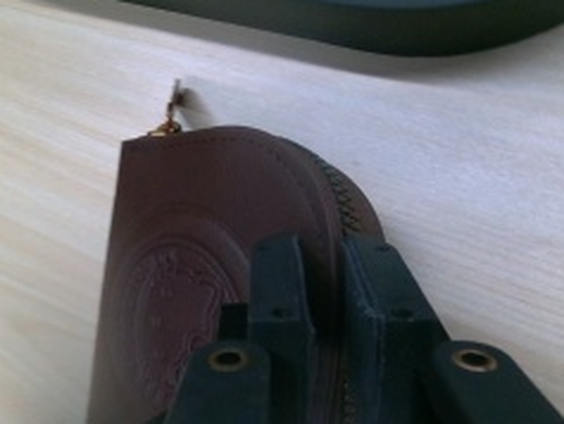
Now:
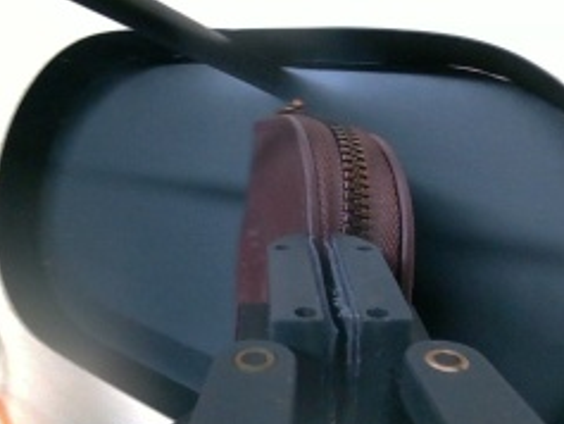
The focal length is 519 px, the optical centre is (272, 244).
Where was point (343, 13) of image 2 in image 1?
out of view
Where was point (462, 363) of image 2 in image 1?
on the gripper
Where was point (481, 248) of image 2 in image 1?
out of view
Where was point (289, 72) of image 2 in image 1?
out of view
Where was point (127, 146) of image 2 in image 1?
out of view
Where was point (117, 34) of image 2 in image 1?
out of view
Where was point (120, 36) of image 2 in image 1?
out of view
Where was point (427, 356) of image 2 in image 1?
on the gripper
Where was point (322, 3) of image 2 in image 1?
out of view
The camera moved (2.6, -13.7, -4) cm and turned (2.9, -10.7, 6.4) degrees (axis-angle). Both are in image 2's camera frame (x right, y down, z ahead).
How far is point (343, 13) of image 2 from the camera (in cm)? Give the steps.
Same point in image 1: out of view, so can't triangulate
Depth by eye: about 20.6 cm
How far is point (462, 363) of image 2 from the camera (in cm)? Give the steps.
Same point in image 1: it moves with the camera, so can't triangulate
Depth by eye: about 7.1 cm
